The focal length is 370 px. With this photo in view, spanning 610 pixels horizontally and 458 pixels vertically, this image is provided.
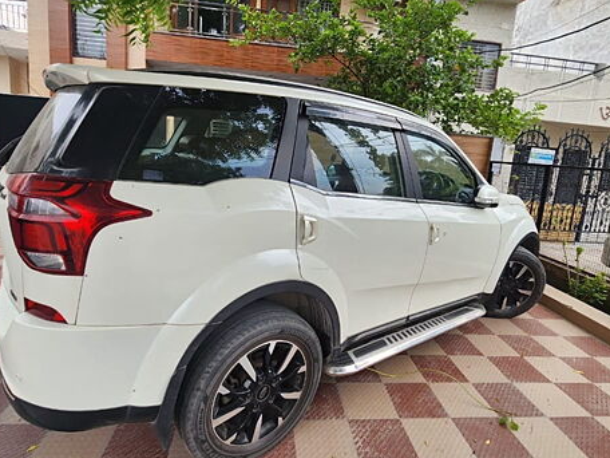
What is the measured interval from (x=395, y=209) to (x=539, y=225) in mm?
3869

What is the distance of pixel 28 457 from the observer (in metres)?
1.86

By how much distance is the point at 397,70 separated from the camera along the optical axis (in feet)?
16.8

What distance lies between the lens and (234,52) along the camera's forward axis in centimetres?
763

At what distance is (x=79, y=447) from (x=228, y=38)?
7.79m

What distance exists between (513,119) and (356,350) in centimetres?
456

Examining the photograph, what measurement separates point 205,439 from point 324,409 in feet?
2.77

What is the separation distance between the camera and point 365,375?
2650 mm

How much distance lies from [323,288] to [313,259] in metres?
0.19

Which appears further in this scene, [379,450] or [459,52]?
[459,52]

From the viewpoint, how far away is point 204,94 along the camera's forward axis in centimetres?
157

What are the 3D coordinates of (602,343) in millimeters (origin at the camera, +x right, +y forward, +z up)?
(2718, 3439, -1024)

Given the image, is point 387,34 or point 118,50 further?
point 118,50

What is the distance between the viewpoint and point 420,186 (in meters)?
2.46

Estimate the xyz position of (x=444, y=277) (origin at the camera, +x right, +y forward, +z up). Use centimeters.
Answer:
(100, 266, -34)

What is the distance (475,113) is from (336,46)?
2.27 meters

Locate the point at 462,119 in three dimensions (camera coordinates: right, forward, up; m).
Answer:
(2.35, 5.37, 1.65)

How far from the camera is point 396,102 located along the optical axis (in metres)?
5.17

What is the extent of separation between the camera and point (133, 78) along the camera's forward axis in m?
1.45

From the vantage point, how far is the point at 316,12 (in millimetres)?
5260

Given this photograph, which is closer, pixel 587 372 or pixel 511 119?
pixel 587 372

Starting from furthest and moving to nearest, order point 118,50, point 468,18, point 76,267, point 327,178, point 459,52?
point 468,18, point 118,50, point 459,52, point 327,178, point 76,267

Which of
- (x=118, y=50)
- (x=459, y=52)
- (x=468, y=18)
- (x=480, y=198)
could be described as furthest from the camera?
(x=468, y=18)
